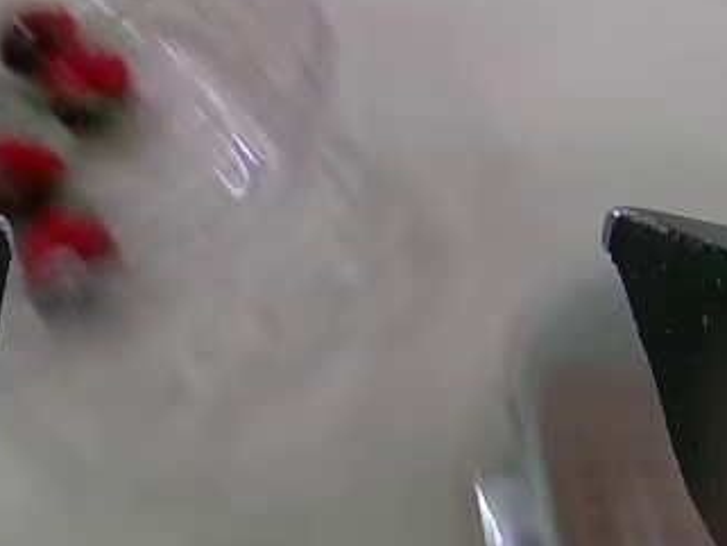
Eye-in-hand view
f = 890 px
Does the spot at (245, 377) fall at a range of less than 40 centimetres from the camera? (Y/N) Y
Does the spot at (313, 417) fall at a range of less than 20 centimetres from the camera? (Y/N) N
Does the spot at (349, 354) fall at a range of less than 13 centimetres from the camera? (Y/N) N
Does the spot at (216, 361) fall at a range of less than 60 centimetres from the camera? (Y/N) Y
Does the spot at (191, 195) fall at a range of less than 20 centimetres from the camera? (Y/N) N
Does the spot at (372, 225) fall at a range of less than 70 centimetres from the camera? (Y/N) Y
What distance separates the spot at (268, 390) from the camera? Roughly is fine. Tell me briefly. Looks like 27 centimetres.
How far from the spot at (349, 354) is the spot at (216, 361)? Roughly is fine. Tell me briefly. Estimated: 4 centimetres.
